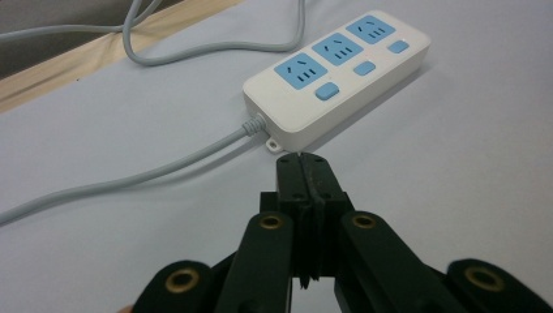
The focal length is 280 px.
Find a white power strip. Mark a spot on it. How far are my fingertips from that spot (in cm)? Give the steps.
Where the fingertips would meet: at (300, 175), depth ≈ 11.4 cm
White power strip: at (317, 86), depth ≈ 22.8 cm
Forward = object depth - fingertip depth = 22.8 - 11.4 = 11.4 cm
Right of the fingertips ≈ 2.3 cm
Down from the fingertips ≈ -6.4 cm
Straight-line distance = √(forward² + right² + down²) = √(11.4² + 2.3² + (-6.4)²) = 13.3 cm
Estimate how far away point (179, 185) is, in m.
0.223
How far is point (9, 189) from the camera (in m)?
0.231
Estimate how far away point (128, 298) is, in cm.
18.1
